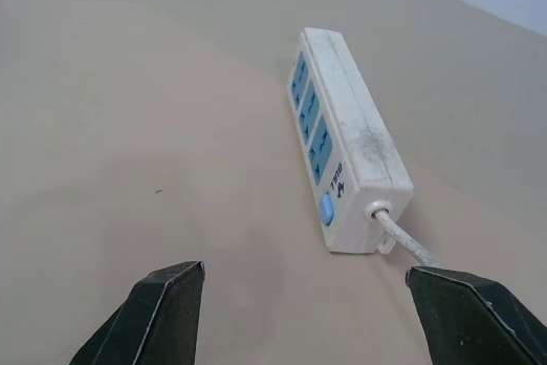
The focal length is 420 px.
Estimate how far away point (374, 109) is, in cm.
24.9
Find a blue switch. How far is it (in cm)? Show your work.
Location: (325, 209)
Endpoints: (326, 193), (326, 224)
Size in pixels = 224 - 193 = 31 px
True size ≈ 1.8 cm
Depth = focal length × true size / size in pixels = 420 × 1.8 / 31 = 24.4 cm
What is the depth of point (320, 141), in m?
0.252
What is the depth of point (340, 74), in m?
0.269
